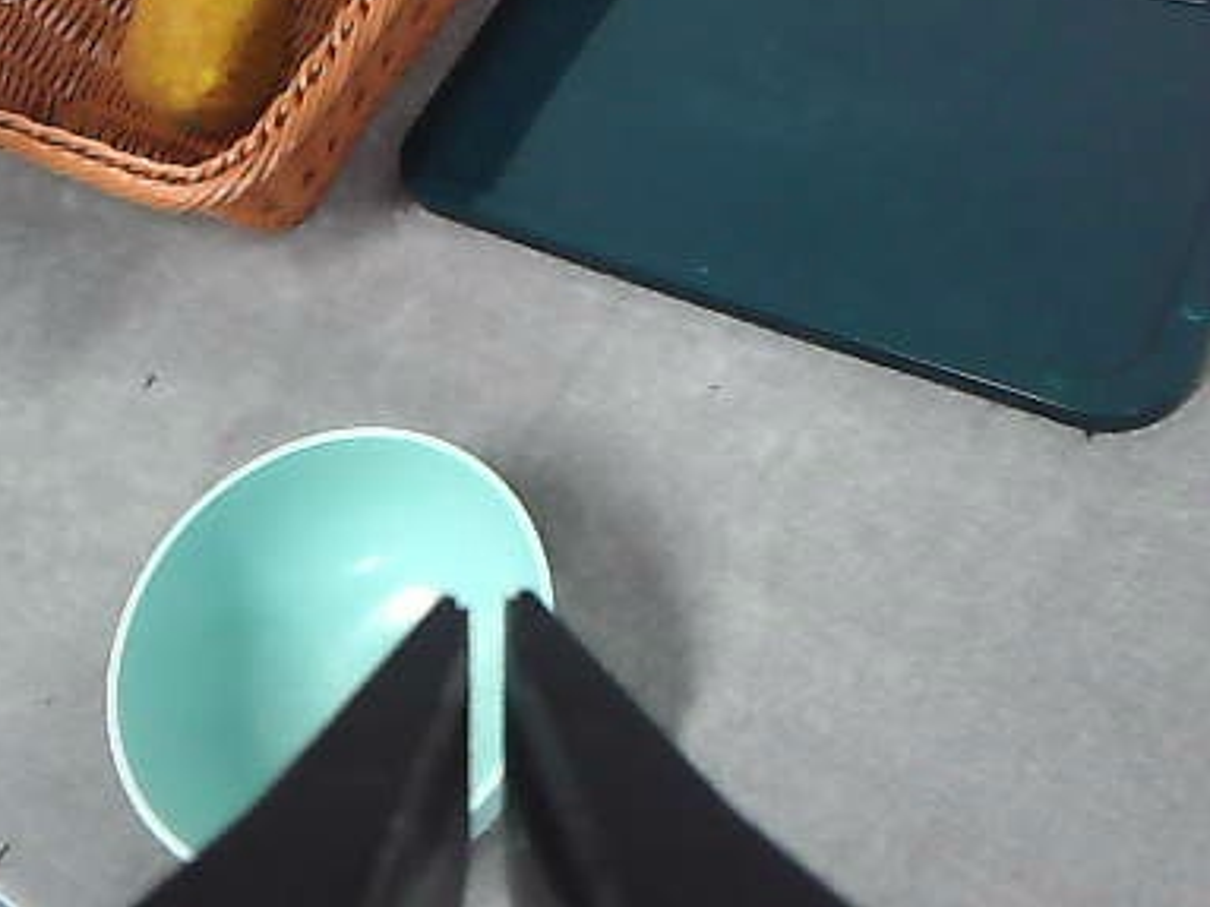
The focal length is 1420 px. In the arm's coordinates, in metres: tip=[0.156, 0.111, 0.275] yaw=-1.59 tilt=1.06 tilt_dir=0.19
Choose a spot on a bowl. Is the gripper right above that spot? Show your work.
Bowl: pixel (301, 636)
Spot straight below the gripper: below the picture
Error right in the picture ≈ -0.139 m
Error up in the picture ≈ 0.122 m
Picture right, in the arm's axes = (cos(yaw), sin(yaw)) = (cos(-1.59), sin(-1.59)) = (-0.019, -1.000)
Picture up, in the arm's axes = (-sin(yaw), cos(yaw)) = (1.000, -0.019)
Move = error right × picture right + error up × picture up = -0.139 × (-0.019, -1.000) + 0.122 × (1.000, -0.019) = (0.125, 0.137) m
New position = tip + move = (0.156, 0.111) + (0.125, 0.137) = (0.281, 0.248) m
Length of the move = √(0.125² + 0.137²) = 0.185 m
Lined up (within 0.02 m)? 0.185 ≥ 0.02, so no
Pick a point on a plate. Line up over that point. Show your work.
Plate: pixel (867, 150)
Spot straight below the gripper: below the picture
Error right in the picture ≈ 0.043 m
Error up in the picture ≈ 0.264 m
Picture right, in the arm's axes = (cos(yaw), sin(yaw)) = (cos(-1.59), sin(-1.59)) = (-0.019, -1.000)
Picture up, in the arm's axes = (-sin(yaw), cos(yaw)) = (1.000, -0.019)
Move = error right × picture right + error up × picture up = 0.043 × (-0.019, -1.000) + 0.264 × (1.000, -0.019) = (0.263, -0.048) m
New position = tip + move = (0.156, 0.111) + (0.263, -0.048) = (0.419, 0.063) m
Length of the move = √(0.263² + (-0.048)²) = 0.267 m
Lined up before moving (within 0.02 m)? 0.267 ≥ 0.02, so no
